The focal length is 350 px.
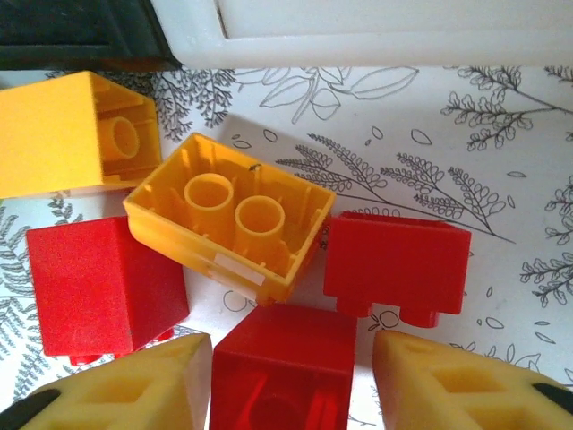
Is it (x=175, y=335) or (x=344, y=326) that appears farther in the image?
(x=175, y=335)

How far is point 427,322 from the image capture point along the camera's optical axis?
3.27 inches

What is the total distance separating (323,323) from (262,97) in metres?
0.075

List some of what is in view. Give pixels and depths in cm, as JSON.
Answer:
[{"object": "red brick", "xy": [282, 358], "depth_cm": 7.9}]

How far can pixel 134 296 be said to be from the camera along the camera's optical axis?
0.327 feet

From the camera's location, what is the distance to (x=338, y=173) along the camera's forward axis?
0.370 feet

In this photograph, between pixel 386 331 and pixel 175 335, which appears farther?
pixel 175 335

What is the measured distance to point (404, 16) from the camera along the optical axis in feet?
0.241

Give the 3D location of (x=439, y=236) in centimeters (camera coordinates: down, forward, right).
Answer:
(0.5, 7.7, 3.3)

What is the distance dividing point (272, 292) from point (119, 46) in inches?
2.93

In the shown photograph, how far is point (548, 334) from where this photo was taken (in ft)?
0.335

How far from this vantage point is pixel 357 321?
11.4 centimetres

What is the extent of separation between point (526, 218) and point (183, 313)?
115mm

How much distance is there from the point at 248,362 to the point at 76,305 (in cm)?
5.6

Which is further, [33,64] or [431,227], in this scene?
[33,64]

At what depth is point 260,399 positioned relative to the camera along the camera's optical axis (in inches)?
3.11

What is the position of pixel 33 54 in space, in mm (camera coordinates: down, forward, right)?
(-46, 98, -73)

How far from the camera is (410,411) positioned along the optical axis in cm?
6.8
